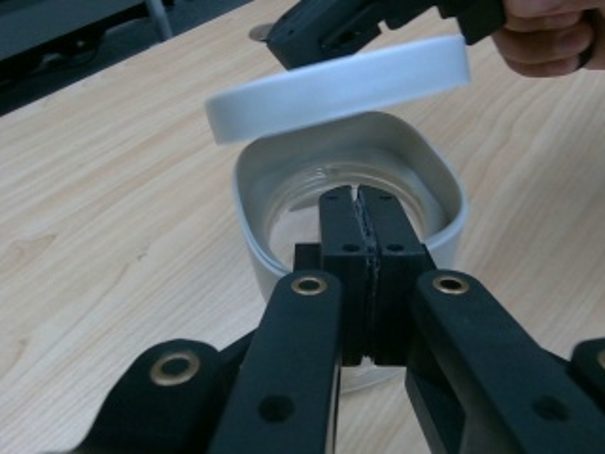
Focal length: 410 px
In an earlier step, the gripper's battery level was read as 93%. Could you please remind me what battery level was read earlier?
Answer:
It was 93%.
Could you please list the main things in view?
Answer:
I can see an open container, a white lid, black gripper parts, some fingers and a light wood-look surface.
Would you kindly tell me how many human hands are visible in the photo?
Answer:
One human hand is visible, at the top right.
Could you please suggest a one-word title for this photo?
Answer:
Opening
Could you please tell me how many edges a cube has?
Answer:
A cube has twelve edges.
farther from camera: the white lid located at (341, 87) or pixel (585, 301)?
Answer:
Comparing how far the white lid located at (341, 87) and pixel (585, 301) are from the camera, the farther is pixel (585, 301).
